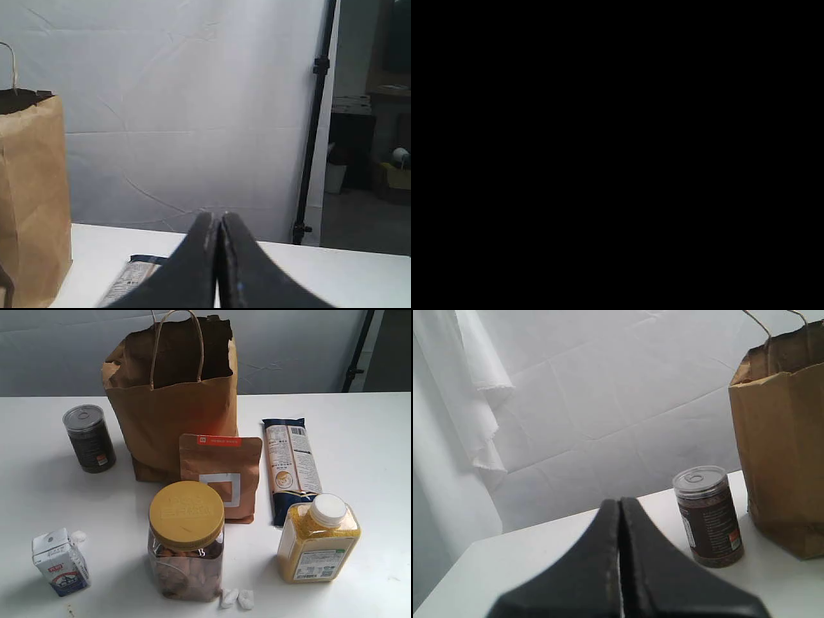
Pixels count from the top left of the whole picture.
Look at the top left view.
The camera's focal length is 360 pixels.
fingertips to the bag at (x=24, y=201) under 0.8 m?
yes
